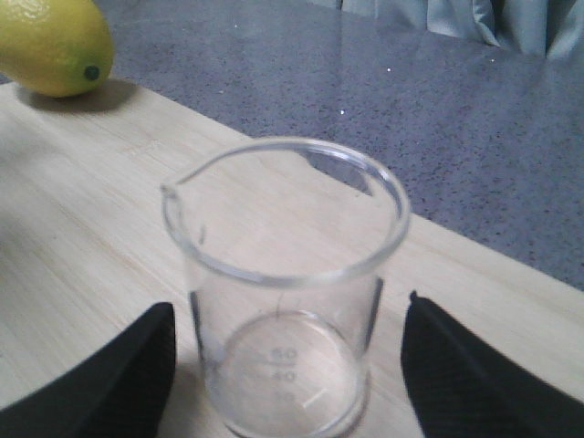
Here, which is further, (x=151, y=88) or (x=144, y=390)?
(x=151, y=88)

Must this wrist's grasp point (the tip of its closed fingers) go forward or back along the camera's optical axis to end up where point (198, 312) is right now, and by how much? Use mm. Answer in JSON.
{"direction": "forward", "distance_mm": 26}

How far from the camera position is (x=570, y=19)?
400 millimetres

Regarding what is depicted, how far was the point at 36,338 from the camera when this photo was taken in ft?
0.446

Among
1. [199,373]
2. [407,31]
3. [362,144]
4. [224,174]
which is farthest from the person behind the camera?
[407,31]

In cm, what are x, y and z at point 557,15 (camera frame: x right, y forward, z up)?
(24.1, 41.2, 17.8)

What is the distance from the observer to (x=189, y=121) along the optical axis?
0.259 meters

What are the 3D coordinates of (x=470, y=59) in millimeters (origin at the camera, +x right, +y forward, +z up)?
(162, 415, 138)

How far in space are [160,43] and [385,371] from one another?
403mm

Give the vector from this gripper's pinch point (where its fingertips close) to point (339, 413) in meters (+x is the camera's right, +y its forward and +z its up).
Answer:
(0.011, 0.002, -0.022)

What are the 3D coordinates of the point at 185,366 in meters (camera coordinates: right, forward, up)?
(-0.027, 0.109, -0.038)

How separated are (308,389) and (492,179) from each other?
17.7 centimetres

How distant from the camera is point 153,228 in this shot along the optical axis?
18.0cm

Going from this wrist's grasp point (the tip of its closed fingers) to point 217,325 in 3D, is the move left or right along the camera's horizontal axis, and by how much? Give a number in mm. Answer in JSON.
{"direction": "left", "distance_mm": 25}

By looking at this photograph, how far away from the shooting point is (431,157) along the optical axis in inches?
10.56

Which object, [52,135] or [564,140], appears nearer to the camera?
[52,135]

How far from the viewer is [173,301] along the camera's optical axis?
5.86 inches

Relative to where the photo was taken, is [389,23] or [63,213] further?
[389,23]

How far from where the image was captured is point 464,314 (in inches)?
5.79

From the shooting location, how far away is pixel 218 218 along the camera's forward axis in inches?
7.32

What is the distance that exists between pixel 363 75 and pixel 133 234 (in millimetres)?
266

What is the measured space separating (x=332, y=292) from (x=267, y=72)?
270 millimetres

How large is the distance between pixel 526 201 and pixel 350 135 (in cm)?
11.0

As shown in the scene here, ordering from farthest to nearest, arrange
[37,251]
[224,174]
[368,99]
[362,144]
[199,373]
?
[368,99]
[362,144]
[224,174]
[37,251]
[199,373]

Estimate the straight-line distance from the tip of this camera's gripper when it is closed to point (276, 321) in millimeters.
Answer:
27

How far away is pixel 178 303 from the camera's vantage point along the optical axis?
149 mm

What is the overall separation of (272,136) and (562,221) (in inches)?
6.57
